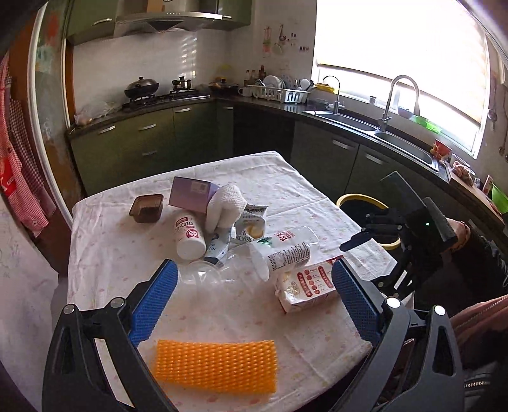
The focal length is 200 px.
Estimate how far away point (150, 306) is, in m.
0.076
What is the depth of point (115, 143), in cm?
113.5
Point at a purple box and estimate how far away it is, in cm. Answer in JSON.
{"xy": [193, 195], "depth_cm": 32.3}
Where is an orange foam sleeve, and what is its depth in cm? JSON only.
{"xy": [231, 368], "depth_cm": 15.7}
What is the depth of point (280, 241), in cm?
27.0
